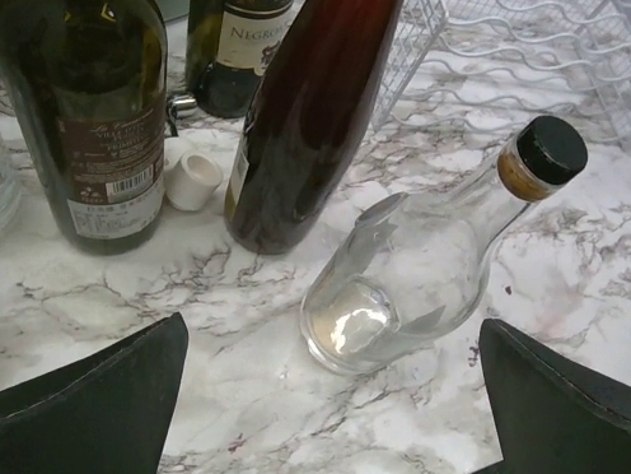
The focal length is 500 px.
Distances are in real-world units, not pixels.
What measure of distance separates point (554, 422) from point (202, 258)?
34.0 centimetres

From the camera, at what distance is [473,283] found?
275 mm

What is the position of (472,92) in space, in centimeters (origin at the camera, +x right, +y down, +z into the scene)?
(18.8, -17.3, 59.2)

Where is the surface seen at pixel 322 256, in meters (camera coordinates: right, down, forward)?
(0.007, 0.017, 0.434)

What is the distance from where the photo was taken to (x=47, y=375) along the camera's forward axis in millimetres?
101

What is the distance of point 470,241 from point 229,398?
212 millimetres

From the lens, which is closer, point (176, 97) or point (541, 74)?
point (176, 97)

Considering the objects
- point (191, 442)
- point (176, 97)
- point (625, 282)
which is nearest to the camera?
point (191, 442)

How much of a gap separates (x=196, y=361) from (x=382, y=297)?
0.155 meters

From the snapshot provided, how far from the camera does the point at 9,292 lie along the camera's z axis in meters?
0.353

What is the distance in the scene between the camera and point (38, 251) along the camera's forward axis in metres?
0.370

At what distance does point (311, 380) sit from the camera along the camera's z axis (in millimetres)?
382

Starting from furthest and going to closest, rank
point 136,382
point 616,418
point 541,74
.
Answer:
point 541,74 → point 136,382 → point 616,418

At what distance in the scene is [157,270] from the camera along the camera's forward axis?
0.388 meters

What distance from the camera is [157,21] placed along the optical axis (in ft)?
0.805

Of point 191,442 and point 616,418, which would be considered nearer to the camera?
point 616,418

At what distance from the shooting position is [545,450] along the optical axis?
0.096m

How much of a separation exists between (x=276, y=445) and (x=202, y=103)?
29.6cm

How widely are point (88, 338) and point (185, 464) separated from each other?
109 mm

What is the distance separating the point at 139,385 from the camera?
0.118 m

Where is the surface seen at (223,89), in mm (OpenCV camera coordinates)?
(-77, -124, 436)

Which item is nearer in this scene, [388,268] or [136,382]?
[136,382]

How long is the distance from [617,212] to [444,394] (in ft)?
1.140
